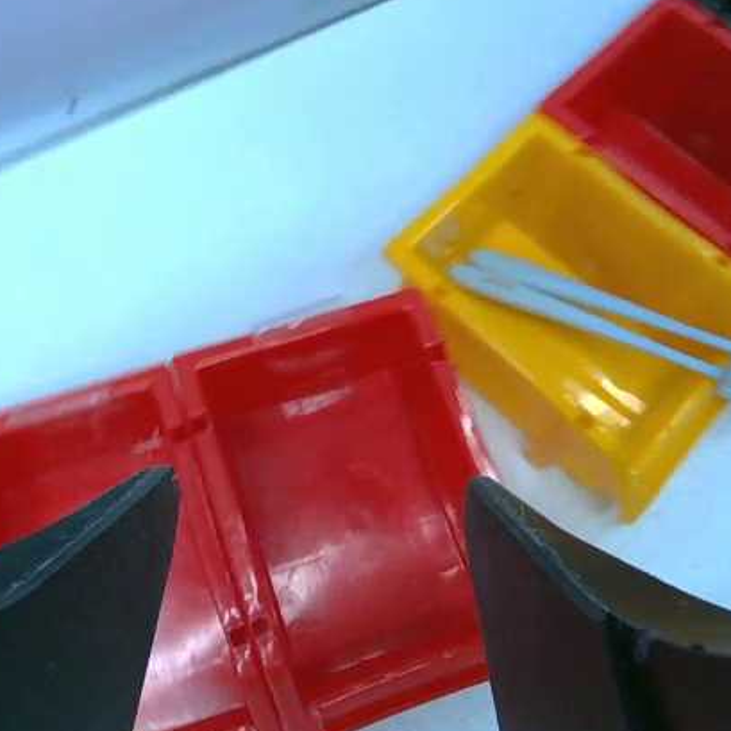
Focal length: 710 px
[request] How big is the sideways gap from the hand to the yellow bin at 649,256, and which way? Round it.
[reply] right: 0.16m
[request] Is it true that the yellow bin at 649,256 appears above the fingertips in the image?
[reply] yes
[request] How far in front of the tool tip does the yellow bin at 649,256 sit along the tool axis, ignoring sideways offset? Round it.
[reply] 0.21m
